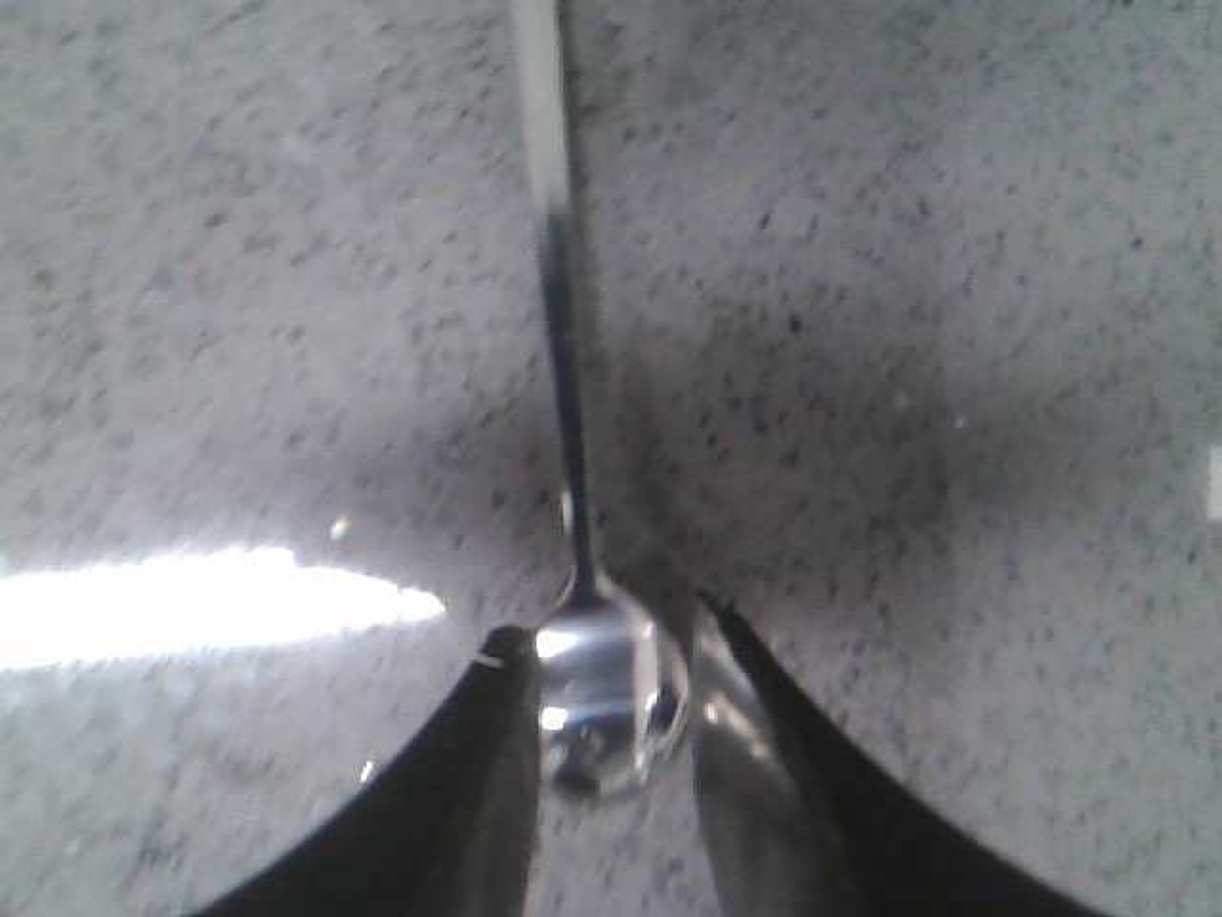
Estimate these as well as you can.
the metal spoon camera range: 7.2 inches.
